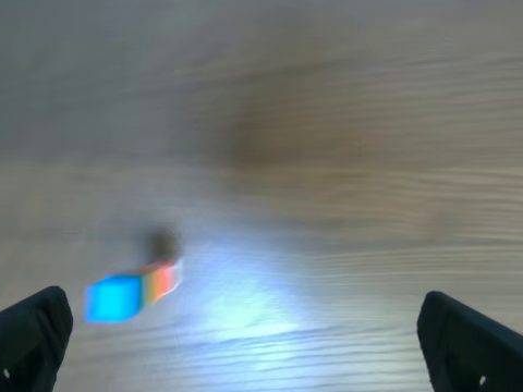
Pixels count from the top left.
Robot, is the solid blue cube under 30 cm from your finger tips? Yes or no? Answer: yes
